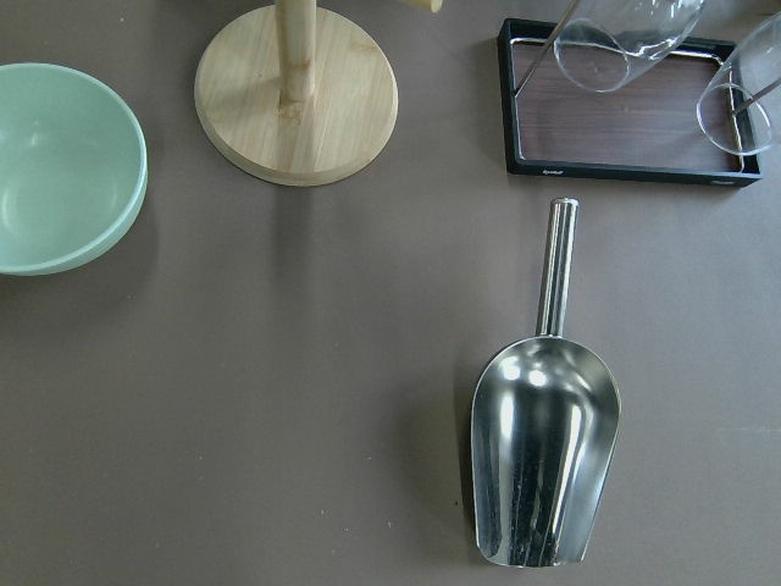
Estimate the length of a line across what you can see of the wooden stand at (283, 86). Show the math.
Physical size ~ 14.7 cm
Edge pixels: (214, 40), (379, 150)
Size in pixels = sqrt((379 - 214)**2 + (150 - 40)**2) = 198 px
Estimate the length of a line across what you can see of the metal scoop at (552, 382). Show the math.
Physical size ~ 8.6 cm
Edge pixels: (478, 382), (614, 382)
Size in pixels = 614 - 478 = 136 px
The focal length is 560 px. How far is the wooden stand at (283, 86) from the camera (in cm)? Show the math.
Depth = focal length * physical size / size in pixels = 560 * 14.7 / 198 = 41.6 cm
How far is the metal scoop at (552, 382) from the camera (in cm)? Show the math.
Depth = focal length * physical size / size in pixels = 560 * 8.6 / 136 = 35.4 cm
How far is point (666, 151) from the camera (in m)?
0.462
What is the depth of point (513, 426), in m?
0.366
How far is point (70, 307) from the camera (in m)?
0.364
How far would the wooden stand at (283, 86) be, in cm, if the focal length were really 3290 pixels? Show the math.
Depth = focal length * physical size / size in pixels = 3290 * 14.7 / 198 = 244.3 cm
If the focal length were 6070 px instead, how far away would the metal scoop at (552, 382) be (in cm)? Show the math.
Depth = focal length * physical size / size in pixels = 6070 * 8.6 / 136 = 383.8 cm
